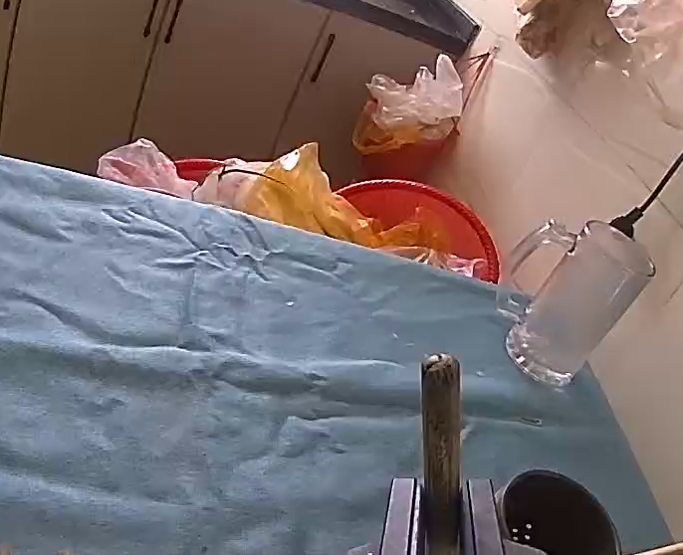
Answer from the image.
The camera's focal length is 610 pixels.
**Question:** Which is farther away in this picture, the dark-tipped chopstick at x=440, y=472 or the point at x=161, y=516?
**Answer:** the point at x=161, y=516

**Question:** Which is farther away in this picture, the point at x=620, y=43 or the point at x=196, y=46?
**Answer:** the point at x=196, y=46

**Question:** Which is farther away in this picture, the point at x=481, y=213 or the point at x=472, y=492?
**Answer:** the point at x=481, y=213

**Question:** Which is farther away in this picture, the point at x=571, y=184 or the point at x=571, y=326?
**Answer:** the point at x=571, y=184

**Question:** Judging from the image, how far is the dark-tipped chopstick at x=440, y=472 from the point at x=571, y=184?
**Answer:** 883 mm

